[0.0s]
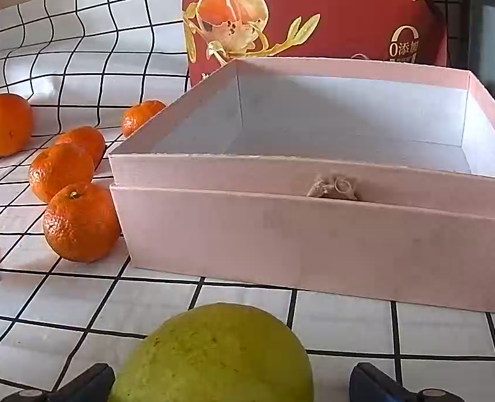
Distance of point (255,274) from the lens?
Around 20.8 cm
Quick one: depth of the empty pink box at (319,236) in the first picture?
Around 18.5 cm
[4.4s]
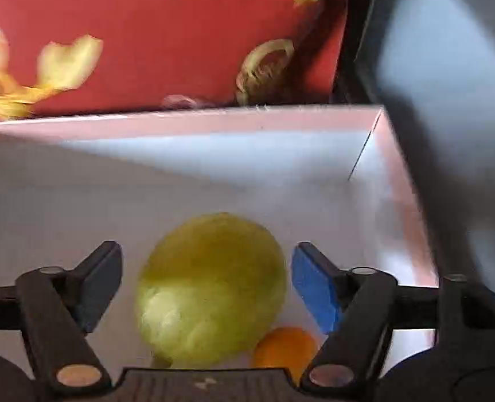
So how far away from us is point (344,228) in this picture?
Around 22.5 cm
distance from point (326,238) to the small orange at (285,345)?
Around 7.0 cm
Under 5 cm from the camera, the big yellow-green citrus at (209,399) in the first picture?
No
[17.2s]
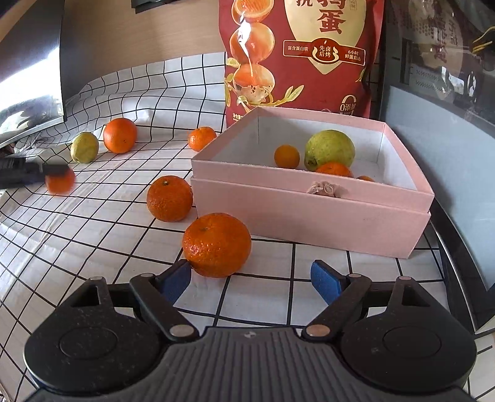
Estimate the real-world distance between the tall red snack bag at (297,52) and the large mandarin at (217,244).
Around 28.8 cm
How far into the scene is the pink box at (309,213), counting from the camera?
Around 17.2 cm
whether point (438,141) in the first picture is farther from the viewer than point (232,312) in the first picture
Yes
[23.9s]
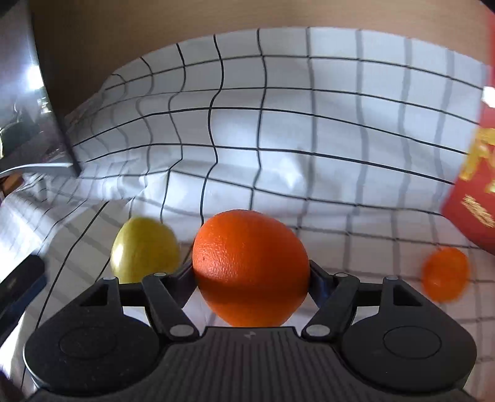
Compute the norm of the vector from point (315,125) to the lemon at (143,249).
Around 17.4 cm
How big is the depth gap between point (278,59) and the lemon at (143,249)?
Around 2.7 cm
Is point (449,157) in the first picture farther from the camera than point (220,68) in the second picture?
Yes
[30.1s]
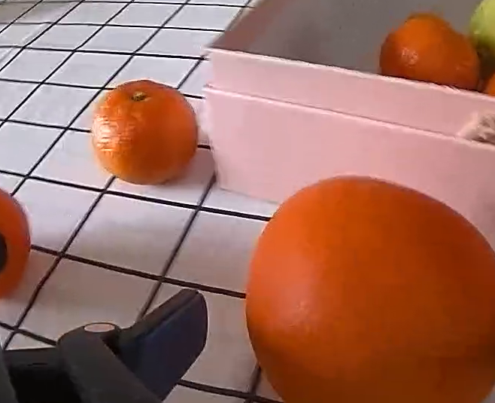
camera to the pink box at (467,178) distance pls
Around 18.0 cm
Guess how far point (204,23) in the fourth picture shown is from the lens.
Around 17.7 cm
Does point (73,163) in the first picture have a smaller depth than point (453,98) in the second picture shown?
No
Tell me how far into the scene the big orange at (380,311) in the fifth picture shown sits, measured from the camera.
Around 9.1 cm
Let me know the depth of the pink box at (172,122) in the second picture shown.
Around 17.9 cm
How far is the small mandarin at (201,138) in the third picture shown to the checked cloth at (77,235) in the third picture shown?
Around 22.6 cm
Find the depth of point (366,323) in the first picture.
Around 18.1 cm
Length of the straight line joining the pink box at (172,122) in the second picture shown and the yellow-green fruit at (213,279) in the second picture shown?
Around 7.0 cm
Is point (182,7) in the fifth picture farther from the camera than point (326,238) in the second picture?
Yes
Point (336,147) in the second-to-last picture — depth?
Around 18.2 cm
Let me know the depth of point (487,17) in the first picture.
Around 30.0 cm
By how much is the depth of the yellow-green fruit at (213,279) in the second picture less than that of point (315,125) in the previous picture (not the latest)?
3.1 cm
